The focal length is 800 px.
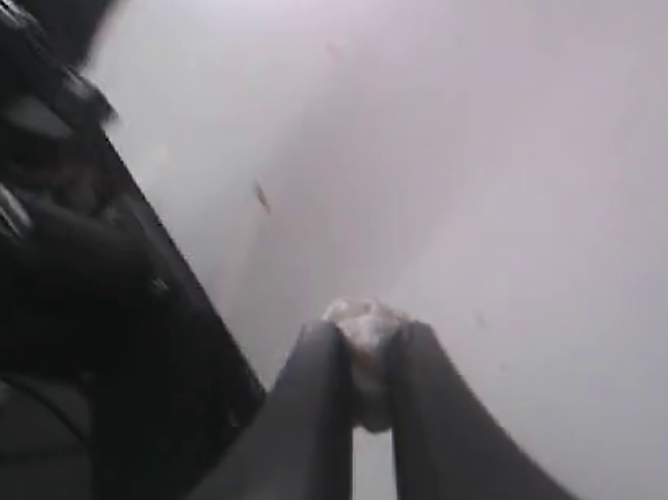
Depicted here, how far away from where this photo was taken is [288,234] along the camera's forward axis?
1.584 feet

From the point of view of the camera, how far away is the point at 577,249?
0.38 m

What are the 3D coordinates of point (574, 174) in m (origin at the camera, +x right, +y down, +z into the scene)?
(0.119, -0.037, 0.392)

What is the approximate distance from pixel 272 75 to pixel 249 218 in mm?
100

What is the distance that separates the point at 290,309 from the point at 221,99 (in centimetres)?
16.7

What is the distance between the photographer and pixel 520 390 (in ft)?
1.25

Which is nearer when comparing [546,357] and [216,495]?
[216,495]

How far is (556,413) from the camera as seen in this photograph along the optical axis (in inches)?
14.46

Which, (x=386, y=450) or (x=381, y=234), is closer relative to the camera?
(x=386, y=450)

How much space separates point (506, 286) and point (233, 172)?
0.21m

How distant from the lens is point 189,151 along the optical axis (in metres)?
0.55

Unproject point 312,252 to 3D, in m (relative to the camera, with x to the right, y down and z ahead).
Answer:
(-0.012, 0.001, 0.469)

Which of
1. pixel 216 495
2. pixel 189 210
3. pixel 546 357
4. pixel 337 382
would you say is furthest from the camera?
pixel 189 210

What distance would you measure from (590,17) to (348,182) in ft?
0.53

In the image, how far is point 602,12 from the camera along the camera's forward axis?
40.4 cm

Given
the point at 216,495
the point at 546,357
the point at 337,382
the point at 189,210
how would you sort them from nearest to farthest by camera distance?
the point at 216,495 → the point at 337,382 → the point at 546,357 → the point at 189,210

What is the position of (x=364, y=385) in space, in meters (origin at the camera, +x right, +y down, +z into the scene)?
(0.004, 0.018, 0.107)

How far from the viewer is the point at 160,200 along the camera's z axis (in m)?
0.55

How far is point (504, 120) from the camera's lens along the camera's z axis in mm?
421

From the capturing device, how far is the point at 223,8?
571mm

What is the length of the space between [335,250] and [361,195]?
0.04 metres

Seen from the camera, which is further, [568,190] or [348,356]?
[568,190]
